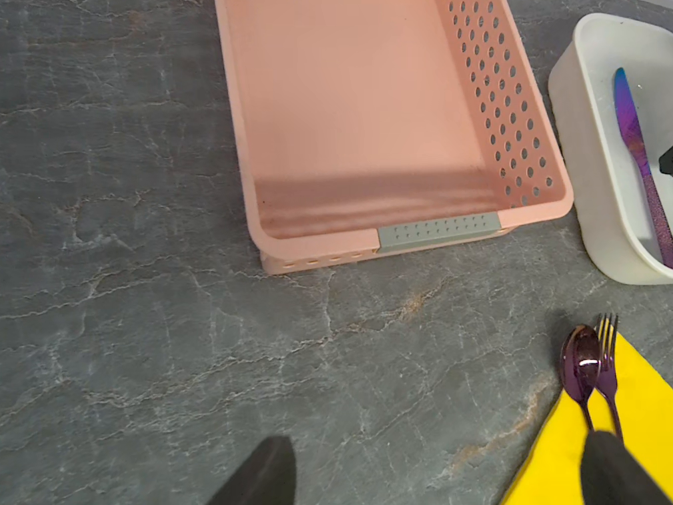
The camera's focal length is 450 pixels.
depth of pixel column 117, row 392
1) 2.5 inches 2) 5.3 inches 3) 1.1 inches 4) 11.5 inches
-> 4) 11.5 inches
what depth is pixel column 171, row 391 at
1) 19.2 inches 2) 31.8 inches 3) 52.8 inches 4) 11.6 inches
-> 4) 11.6 inches
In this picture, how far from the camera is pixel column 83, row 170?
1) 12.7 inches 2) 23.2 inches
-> 1) 12.7 inches
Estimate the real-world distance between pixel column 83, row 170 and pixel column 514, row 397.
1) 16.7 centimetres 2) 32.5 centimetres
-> 2) 32.5 centimetres
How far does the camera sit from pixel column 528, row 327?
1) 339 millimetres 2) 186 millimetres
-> 1) 339 millimetres
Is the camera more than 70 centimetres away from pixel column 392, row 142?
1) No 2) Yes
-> 1) No
